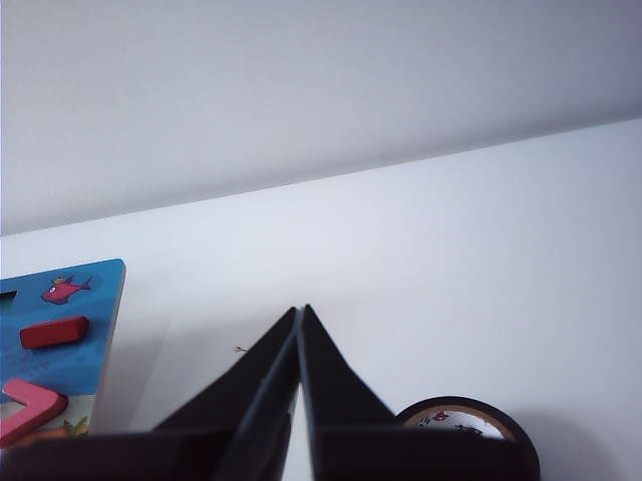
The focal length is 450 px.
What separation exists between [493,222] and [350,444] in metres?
0.386

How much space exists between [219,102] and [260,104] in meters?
0.047

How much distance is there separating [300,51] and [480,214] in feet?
0.865

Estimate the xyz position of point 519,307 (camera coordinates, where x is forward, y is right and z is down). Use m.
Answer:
(0.300, 0.126, 0.045)

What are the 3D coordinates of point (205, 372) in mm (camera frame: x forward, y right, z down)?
(291, -77, 85)

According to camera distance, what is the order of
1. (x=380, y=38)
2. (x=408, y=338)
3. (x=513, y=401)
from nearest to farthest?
1. (x=513, y=401)
2. (x=408, y=338)
3. (x=380, y=38)

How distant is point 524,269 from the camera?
0.336 metres

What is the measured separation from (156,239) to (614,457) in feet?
1.398

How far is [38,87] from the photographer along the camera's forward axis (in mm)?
502

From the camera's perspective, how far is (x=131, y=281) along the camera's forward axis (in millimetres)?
410

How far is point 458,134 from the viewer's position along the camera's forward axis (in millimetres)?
565

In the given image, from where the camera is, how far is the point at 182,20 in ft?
1.564

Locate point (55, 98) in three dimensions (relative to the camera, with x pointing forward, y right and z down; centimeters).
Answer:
(51.0, -30.2, -15.6)

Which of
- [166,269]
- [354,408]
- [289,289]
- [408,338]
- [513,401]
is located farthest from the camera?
[166,269]

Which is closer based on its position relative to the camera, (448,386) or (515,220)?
(448,386)

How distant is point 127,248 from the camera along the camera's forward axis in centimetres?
47.5

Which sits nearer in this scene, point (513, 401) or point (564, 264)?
point (513, 401)

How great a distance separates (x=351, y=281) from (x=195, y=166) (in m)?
0.300

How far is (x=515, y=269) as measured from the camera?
13.30 inches

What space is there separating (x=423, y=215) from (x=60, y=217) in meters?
0.456

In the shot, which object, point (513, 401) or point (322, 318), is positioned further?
point (322, 318)

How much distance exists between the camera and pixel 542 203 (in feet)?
1.374

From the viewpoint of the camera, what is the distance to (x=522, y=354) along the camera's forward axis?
0.264 metres
